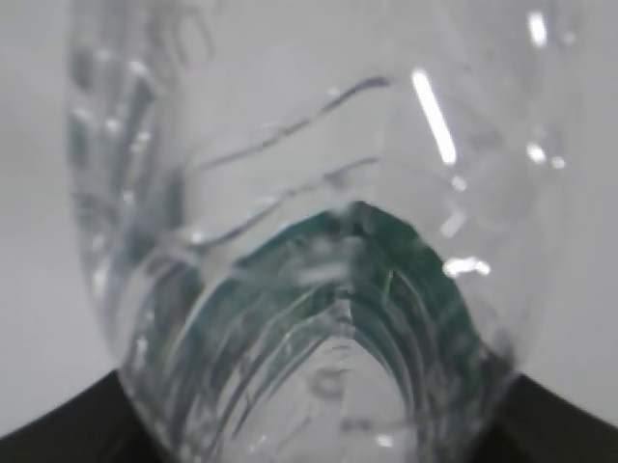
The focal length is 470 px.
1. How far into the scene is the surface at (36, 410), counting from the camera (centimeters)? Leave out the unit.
35.7
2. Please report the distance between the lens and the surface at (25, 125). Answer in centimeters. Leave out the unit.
26.0
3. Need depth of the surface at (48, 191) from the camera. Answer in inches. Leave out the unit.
11.4
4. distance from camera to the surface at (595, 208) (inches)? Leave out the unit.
12.6
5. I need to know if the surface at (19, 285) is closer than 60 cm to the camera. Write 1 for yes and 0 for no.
1
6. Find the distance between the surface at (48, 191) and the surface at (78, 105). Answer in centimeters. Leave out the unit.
5.5
